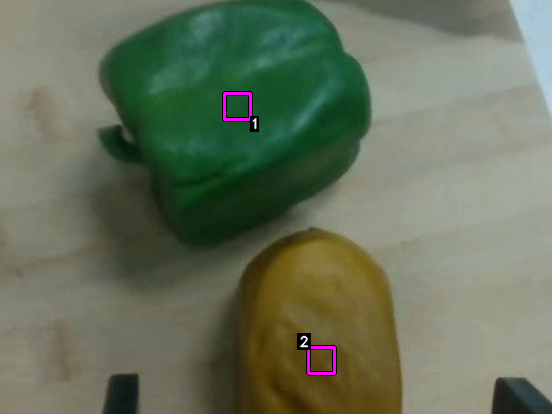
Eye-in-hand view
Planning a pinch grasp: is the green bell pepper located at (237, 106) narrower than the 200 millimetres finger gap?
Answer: yes
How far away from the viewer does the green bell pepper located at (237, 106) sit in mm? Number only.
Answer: 249
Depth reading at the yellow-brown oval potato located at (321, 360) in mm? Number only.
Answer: 231
